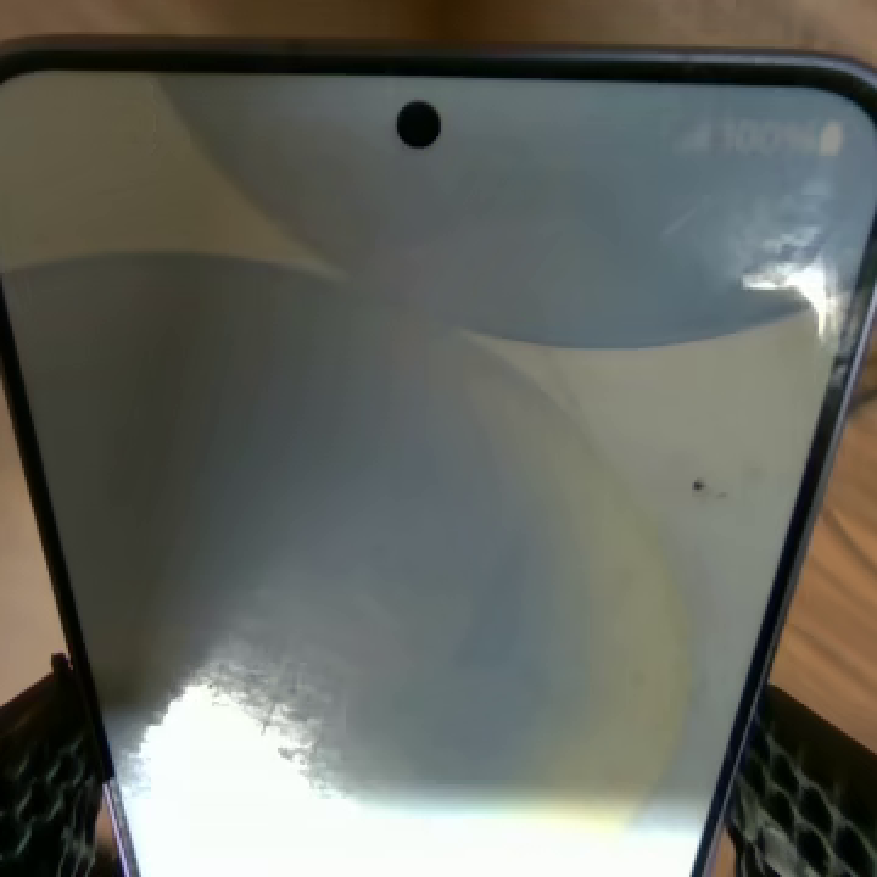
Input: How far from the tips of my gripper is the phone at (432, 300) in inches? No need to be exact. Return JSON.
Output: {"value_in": 2}
